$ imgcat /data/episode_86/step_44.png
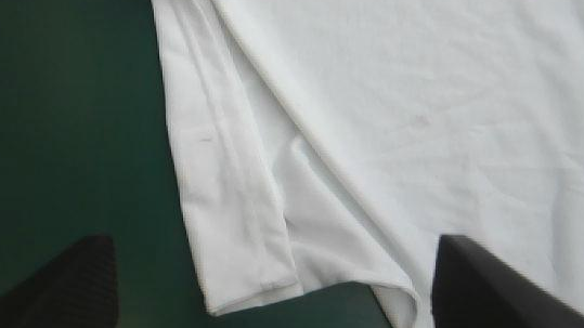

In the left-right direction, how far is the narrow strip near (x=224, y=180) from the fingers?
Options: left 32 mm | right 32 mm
left 32 mm
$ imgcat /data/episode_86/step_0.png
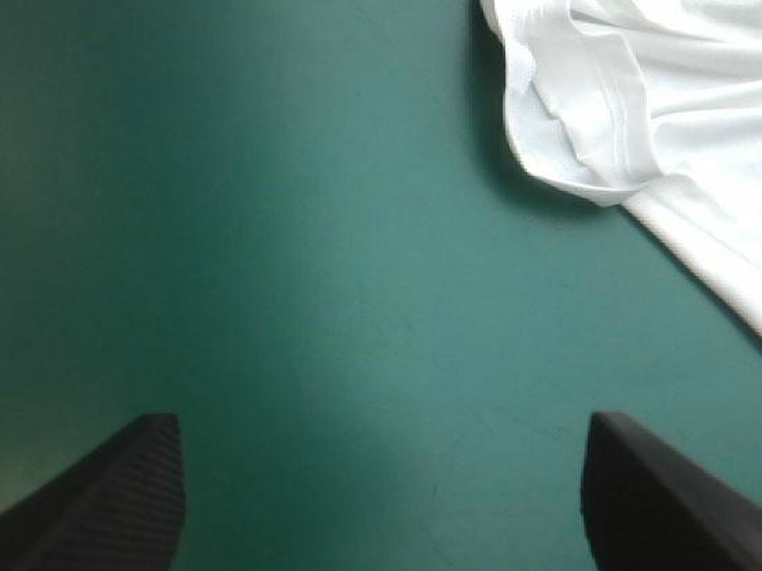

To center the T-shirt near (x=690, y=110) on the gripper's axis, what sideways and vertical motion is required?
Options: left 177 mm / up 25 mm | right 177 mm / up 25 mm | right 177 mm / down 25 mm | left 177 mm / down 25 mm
right 177 mm / up 25 mm
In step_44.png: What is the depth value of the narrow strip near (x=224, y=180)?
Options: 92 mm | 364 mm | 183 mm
364 mm
